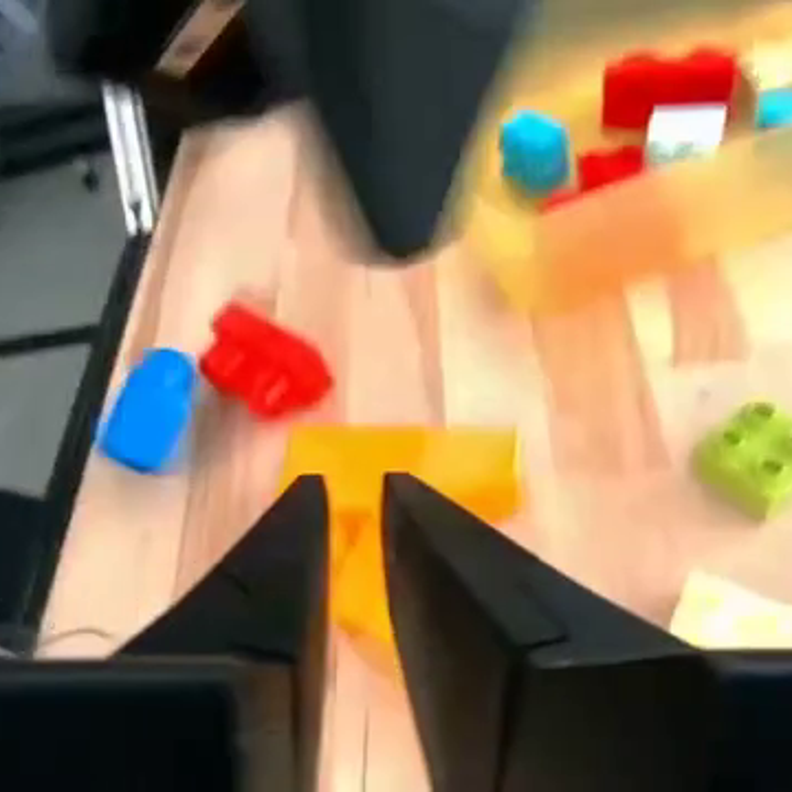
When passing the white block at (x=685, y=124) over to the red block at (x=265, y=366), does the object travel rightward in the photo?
no

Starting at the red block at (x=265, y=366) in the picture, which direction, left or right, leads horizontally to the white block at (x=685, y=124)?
right

